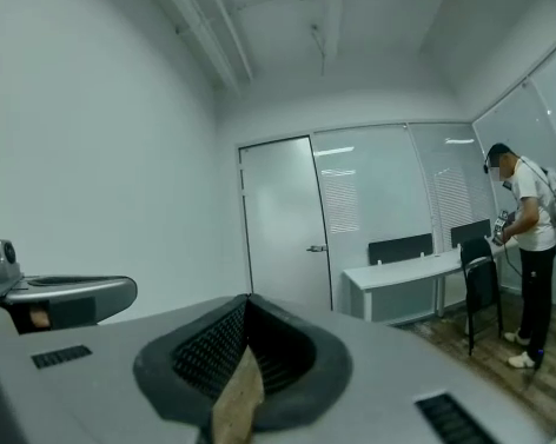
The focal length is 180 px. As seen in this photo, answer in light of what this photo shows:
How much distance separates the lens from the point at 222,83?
213.6cm

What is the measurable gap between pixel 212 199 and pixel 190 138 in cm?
71.7

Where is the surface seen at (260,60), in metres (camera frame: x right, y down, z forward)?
(-0.162, -2.271, 1.939)

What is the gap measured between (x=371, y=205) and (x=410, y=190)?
53.3cm

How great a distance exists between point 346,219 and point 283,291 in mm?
1070

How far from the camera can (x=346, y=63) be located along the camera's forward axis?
1971 millimetres

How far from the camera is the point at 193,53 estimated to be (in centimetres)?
150.3

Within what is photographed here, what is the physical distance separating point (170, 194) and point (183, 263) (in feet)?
1.867

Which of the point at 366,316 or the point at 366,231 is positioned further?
the point at 366,231

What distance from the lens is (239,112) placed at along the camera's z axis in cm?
212.7

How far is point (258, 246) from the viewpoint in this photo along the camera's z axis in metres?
2.059

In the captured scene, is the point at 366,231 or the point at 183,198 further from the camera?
the point at 366,231

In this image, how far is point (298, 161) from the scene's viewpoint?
203.3 centimetres

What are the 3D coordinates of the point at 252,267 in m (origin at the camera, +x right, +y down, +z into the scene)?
(-0.289, 0.544, 2.056)

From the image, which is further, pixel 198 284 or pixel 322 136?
pixel 322 136

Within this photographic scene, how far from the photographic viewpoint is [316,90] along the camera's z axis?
2.016 metres

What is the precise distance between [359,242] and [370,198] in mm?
495

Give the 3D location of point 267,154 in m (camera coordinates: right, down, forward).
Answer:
(-0.110, -0.821, 2.082)

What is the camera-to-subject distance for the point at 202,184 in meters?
1.708

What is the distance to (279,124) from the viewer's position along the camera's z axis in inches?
80.87

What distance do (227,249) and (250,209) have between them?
55.0 cm
